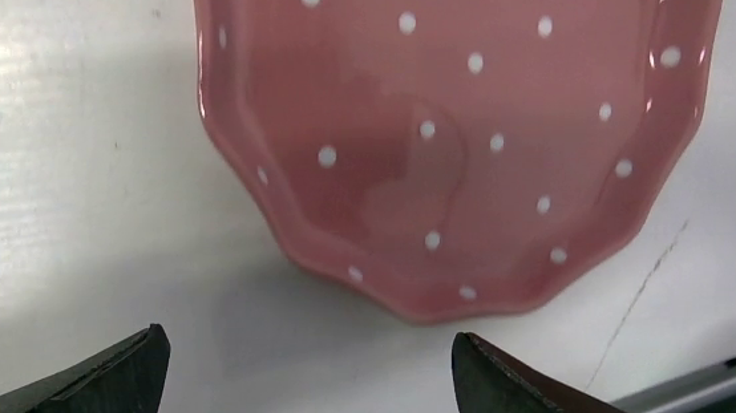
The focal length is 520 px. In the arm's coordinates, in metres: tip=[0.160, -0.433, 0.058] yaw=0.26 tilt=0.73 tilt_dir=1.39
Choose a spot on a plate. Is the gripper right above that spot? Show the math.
Plate: at (451, 132)
Where the gripper would land: (268, 298)
Gap right in the picture ≈ 0.065 m
Gap up in the picture ≈ 0.060 m
Picture right, in the arm's axes = (cos(yaw), sin(yaw)) = (cos(0.26), sin(0.26)) = (0.966, 0.257)
Picture up, in the arm's axes = (-sin(yaw), cos(yaw)) = (-0.257, 0.966)
Move = gap right * picture right + gap up * picture up = 0.065 * (0.966, 0.257) + 0.060 * (-0.257, 0.966) = (0.047, 0.075) m
Target = tip + move = (0.160, -0.433) + (0.047, 0.075) = (0.207, -0.358) m
Length of the move = sqrt(0.047^2 + 0.075^2) = 0.089 m
Lined up (within 0.02 m)? 0.089 >= 0.02, so no
